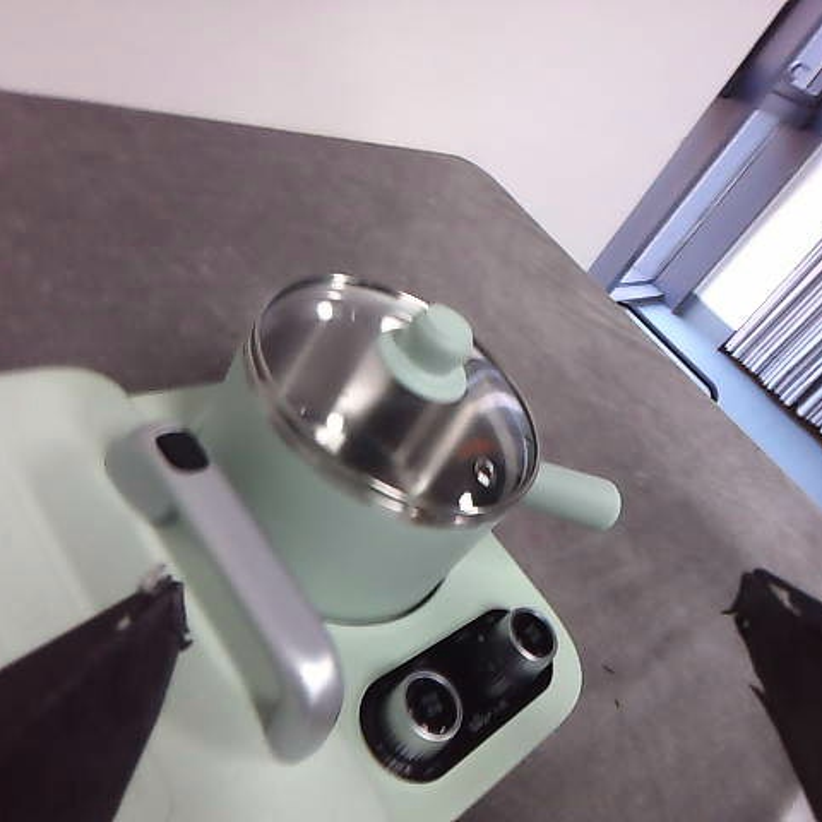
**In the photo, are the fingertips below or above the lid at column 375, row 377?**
Below

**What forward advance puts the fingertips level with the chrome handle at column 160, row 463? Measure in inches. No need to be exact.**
7 inches

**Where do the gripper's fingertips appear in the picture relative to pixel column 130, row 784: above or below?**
Above

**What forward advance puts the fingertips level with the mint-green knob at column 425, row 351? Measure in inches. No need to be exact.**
10 inches

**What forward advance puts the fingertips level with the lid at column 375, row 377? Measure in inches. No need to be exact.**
9 inches

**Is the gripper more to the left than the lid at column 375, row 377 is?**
No

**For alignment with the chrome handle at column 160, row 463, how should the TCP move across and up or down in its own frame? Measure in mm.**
Left: 118 millimetres, down: 53 millimetres

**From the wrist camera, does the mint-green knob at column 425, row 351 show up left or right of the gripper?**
Left

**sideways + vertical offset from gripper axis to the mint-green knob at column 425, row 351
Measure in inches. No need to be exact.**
Left: 1 inch; down: 1 inch

